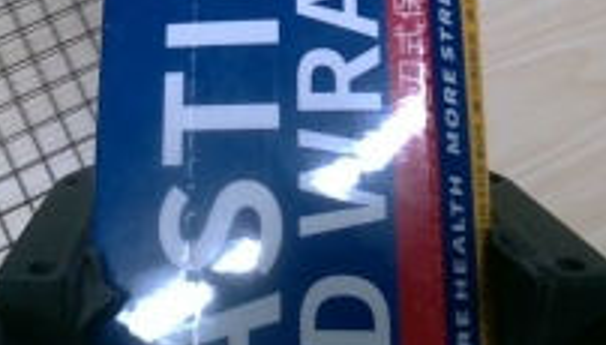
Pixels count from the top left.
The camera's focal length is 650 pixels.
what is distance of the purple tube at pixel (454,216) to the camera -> Purple tube not found.
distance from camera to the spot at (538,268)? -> 77 mm.
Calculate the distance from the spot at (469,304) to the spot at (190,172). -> 36 mm.
